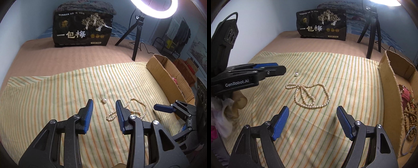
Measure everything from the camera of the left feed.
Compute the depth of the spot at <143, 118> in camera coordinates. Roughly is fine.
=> 15 centimeters
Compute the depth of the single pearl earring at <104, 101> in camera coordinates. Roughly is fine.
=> 16 centimeters
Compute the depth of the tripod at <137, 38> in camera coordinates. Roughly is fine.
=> 27 centimeters
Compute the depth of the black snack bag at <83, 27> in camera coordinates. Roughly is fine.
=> 24 centimeters
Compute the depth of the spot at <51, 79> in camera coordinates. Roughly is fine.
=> 16 centimeters
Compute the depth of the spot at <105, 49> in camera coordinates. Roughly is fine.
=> 31 centimeters
